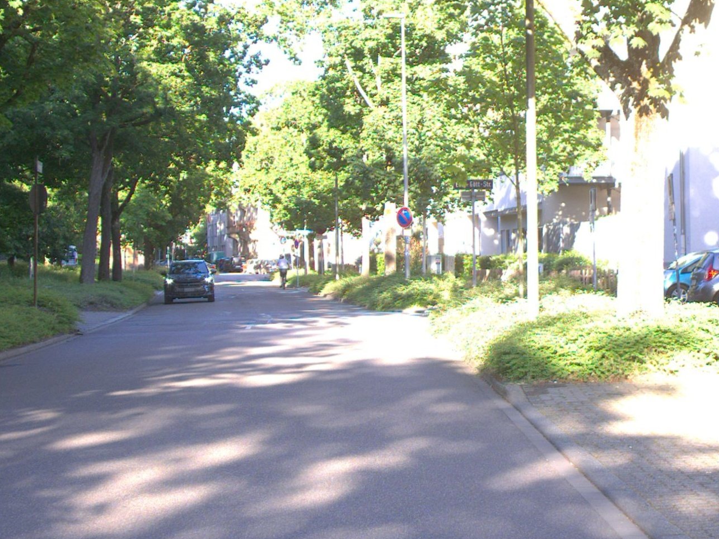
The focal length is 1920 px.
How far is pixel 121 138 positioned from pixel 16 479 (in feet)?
160

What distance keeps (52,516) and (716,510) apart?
3777 mm

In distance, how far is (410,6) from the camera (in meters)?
65.5

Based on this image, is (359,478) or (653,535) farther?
(359,478)

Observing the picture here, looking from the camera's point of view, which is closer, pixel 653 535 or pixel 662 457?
pixel 653 535

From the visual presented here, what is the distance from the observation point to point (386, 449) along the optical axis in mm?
14353

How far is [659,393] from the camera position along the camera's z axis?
1854cm

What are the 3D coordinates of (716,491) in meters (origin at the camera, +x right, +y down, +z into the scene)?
(2.18, 1.35, 11.65)

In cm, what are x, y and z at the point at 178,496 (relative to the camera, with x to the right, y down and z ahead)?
(-110, 137, 1170)

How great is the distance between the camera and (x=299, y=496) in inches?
457

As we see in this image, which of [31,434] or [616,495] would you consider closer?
[616,495]

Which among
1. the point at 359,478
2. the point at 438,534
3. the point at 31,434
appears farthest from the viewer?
the point at 31,434

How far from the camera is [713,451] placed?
13.8 m

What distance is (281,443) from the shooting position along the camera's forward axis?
14.7 metres

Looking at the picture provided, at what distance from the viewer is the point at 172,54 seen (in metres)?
61.6

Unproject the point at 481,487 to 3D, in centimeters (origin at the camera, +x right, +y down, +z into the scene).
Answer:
(78, 138, 1220)

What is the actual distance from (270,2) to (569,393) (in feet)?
147

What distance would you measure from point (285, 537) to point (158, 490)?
210 centimetres

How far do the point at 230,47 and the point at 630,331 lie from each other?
140ft

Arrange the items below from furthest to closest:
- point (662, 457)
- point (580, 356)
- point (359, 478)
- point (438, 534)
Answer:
point (580, 356) > point (662, 457) > point (359, 478) > point (438, 534)

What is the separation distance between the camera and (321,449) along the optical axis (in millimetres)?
14293

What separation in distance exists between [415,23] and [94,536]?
57893 mm

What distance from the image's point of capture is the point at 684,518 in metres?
10.7
